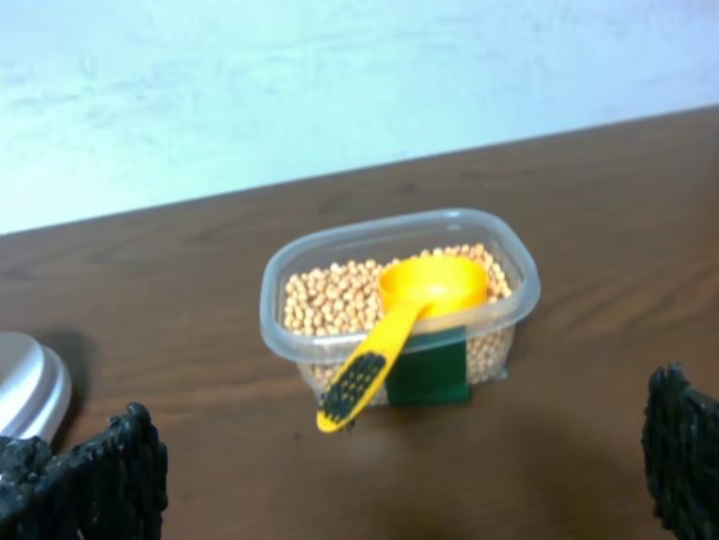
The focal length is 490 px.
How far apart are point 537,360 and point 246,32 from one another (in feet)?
1.430

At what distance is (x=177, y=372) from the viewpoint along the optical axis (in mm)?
353

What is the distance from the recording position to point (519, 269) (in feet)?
0.907

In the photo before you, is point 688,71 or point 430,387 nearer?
point 430,387

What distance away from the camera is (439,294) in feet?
0.933

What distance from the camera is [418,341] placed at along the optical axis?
0.241 meters

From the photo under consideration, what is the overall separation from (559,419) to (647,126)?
48.0 centimetres

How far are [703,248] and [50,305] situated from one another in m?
0.567

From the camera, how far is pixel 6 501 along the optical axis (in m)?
0.068

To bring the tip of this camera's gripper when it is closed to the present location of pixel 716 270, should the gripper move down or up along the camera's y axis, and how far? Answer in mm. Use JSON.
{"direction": "up", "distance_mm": 34}

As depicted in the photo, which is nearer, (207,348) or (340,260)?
(340,260)

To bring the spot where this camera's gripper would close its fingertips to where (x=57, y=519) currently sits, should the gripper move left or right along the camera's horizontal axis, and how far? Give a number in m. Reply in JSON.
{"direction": "left", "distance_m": 0.049}

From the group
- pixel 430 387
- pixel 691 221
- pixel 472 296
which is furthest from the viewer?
pixel 691 221

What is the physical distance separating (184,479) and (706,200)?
48.3 cm

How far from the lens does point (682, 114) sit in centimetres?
60.1

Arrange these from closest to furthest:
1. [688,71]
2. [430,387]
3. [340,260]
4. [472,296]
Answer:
[472,296]
[430,387]
[340,260]
[688,71]

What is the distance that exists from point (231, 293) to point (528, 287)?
26.4 centimetres

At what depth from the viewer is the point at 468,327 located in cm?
24.4

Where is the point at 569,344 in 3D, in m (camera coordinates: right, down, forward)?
(0.139, 0.049, 0.314)

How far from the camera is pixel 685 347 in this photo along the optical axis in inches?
11.60

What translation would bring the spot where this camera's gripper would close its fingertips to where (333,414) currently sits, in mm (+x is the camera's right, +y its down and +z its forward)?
(-15, 22, 97)

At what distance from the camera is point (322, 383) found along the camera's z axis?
0.283 metres

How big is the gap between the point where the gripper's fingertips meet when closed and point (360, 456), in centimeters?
19.1

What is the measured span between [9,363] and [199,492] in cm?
16.5

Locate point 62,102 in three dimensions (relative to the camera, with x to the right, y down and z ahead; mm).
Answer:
(-317, -179, 532)

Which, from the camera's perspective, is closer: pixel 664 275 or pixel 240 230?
pixel 664 275

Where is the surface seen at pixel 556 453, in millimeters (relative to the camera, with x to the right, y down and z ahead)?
(105, 98, 253)
